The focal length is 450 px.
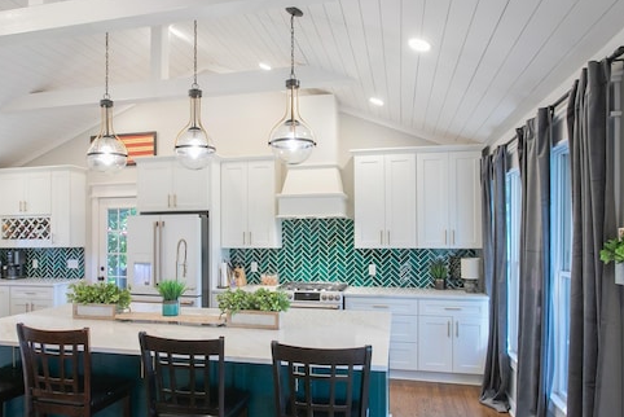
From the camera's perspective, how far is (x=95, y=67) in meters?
5.46

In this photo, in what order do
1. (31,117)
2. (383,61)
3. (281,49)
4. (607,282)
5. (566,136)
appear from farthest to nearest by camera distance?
(31,117), (281,49), (383,61), (566,136), (607,282)

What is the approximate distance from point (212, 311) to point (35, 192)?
4105mm

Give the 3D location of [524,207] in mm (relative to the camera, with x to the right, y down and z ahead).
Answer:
(1465, 1, 3230)

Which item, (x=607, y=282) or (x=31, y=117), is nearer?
(x=607, y=282)

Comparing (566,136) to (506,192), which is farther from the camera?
(506,192)

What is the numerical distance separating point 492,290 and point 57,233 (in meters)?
5.51

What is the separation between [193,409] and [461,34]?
2611 millimetres

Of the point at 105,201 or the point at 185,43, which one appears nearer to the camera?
the point at 185,43

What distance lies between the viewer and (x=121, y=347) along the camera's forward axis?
2476 mm

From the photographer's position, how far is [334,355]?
6.73 feet

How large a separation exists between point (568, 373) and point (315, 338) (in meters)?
1.33

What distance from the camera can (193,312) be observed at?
3530mm

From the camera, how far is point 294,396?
215 centimetres

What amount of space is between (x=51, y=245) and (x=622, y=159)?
6.40 meters

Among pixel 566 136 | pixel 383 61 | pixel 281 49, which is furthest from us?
pixel 281 49

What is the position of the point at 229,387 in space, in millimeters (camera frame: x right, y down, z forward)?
(-482, 1049, 2560)

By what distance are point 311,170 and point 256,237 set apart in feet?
3.39

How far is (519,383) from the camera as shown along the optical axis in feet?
10.3

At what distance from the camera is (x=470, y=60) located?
313 cm

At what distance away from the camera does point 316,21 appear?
11.0 ft

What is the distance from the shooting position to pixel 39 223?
243 inches

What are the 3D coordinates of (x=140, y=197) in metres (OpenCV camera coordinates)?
(-2.15, -0.14, 5.50)
